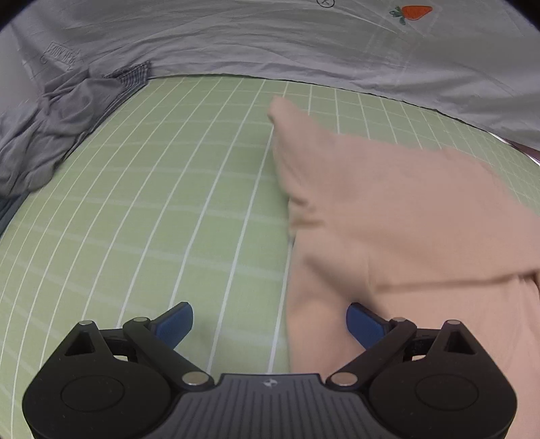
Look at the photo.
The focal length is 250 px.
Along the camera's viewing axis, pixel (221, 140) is 258 millimetres out.
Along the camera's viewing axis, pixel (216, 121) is 281 millimetres out.
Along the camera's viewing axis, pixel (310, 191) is 189 millimetres out.
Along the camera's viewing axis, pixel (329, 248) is 162 millimetres out.
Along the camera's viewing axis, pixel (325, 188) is 201 millimetres out.
